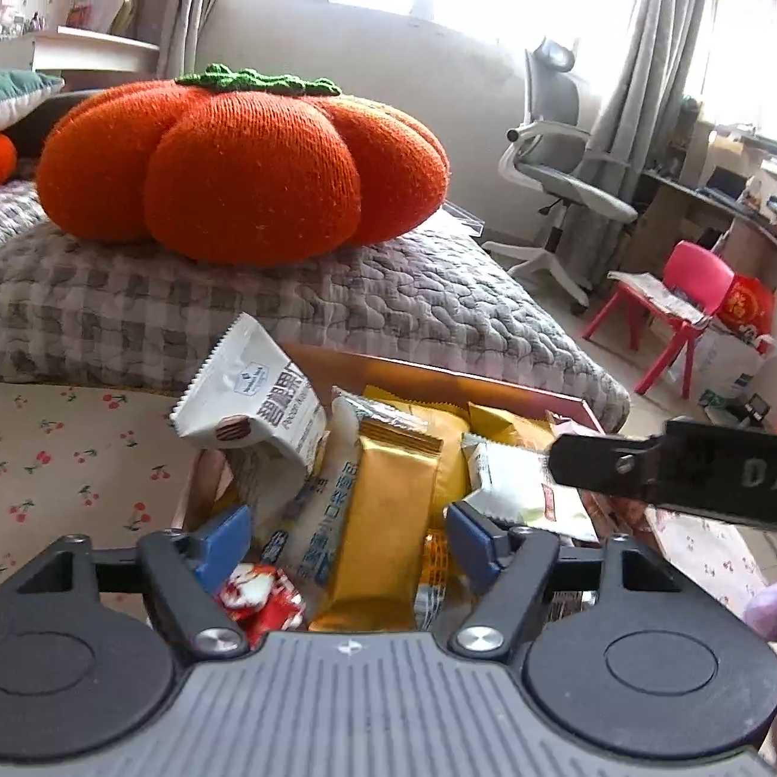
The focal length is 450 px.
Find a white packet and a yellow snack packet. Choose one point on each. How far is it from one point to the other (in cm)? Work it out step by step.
White packet: pixel (250, 406), depth ~ 17.4 cm
Yellow snack packet: pixel (376, 573), depth ~ 16.0 cm
Gap in the image plane ~ 8.0 cm
Depth gap = 17.4 - 16.0 = 1.4 cm
Total distance = sqrt(gap in the image plane**2 + depth gap**2) = sqrt(8.0**2 + 1.4**2) = 8.1 cm
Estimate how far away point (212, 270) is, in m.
0.292
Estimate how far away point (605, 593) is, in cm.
6.6
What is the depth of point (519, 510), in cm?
17.3
